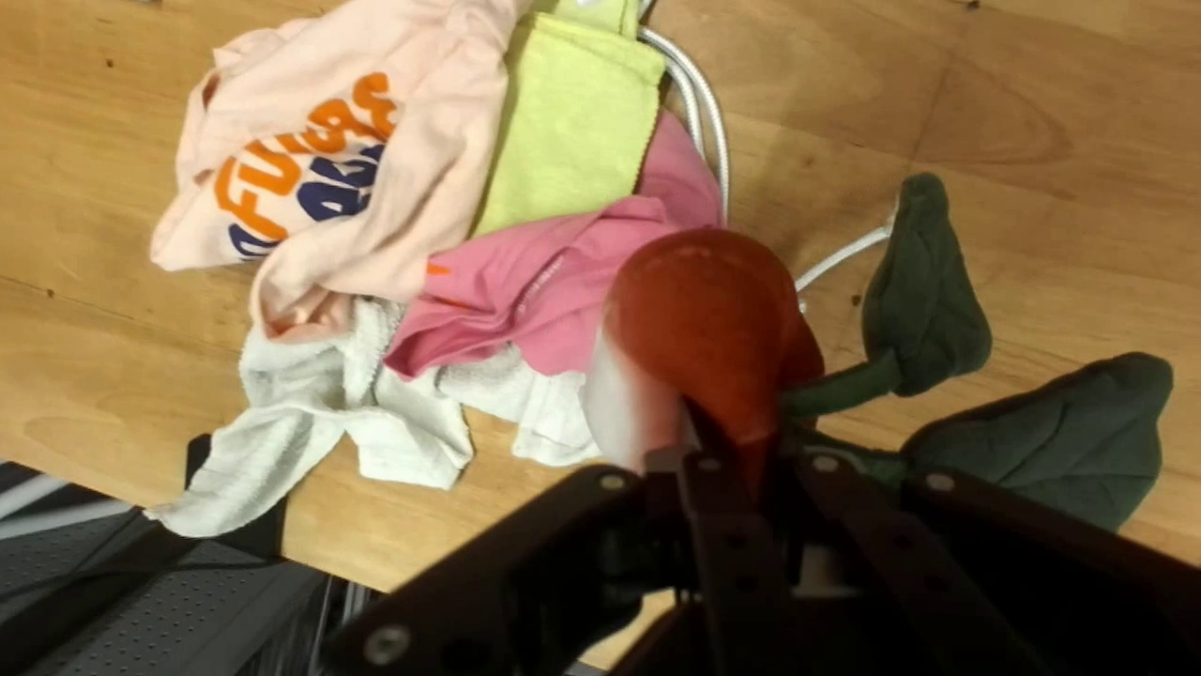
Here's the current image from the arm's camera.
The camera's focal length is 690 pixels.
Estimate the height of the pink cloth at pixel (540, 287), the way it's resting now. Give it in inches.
around 3.5 inches
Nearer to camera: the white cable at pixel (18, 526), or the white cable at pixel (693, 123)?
the white cable at pixel (693, 123)
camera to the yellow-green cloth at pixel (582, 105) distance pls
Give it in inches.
around 13.2 inches
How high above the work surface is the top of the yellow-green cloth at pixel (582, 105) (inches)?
around 2.4 inches
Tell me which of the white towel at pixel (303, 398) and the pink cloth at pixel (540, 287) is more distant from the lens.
the white towel
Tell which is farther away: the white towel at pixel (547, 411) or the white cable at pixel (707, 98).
the white towel
